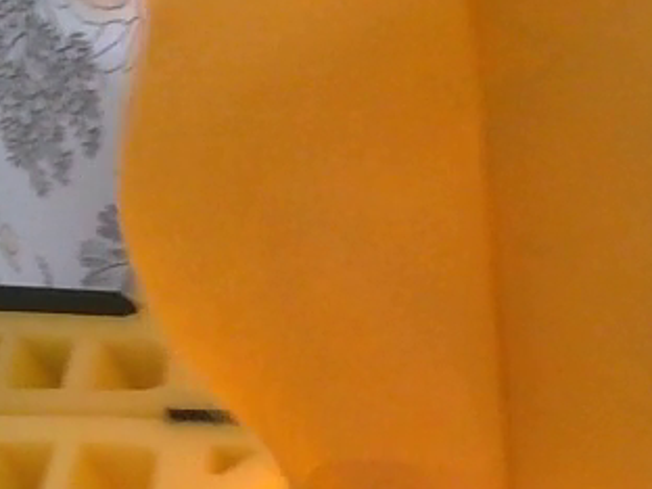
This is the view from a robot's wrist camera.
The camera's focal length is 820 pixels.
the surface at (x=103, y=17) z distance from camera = 14 cm
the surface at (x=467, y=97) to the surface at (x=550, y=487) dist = 5 cm
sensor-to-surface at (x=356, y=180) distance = 8 cm
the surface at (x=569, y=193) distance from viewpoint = 8 cm
